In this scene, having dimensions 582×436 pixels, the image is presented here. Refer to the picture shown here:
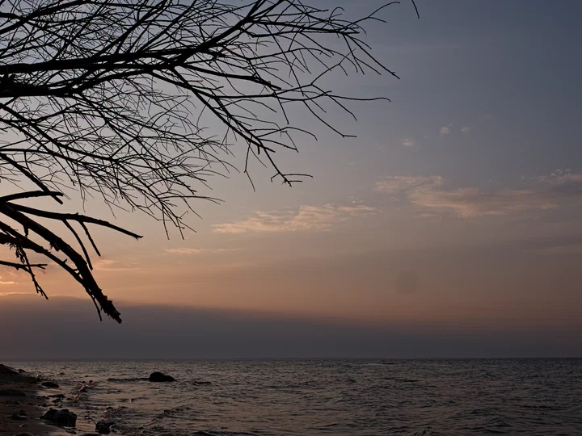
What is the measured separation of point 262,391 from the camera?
30.9 metres

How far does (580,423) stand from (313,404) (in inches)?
356

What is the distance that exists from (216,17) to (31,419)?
14.8 meters

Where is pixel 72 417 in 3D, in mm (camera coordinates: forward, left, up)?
(15624, 5495, -5025)

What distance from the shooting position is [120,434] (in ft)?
45.1

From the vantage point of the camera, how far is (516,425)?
1795 cm

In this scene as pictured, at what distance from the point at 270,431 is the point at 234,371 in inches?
1920

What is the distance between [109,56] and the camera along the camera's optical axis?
103 inches

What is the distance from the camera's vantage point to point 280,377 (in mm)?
48438

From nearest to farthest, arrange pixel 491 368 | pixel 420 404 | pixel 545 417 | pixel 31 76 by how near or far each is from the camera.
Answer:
pixel 31 76 → pixel 545 417 → pixel 420 404 → pixel 491 368

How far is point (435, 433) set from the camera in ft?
50.7

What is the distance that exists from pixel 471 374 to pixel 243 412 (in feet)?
128

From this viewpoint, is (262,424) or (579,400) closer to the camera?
(262,424)

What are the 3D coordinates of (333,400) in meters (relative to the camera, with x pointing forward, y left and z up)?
(25.33, -1.69, -7.33)

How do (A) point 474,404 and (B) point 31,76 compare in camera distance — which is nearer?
(B) point 31,76

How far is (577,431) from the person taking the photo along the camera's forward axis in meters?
17.2

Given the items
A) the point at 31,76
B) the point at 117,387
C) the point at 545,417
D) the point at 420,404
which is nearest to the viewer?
the point at 31,76

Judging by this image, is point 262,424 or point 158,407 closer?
point 262,424

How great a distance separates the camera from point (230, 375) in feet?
178

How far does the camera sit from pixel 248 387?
115ft

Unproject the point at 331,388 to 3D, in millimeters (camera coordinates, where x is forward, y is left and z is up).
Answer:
(33399, -2137, -9016)

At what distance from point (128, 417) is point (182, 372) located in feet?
139

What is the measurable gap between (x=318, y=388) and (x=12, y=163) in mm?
31831
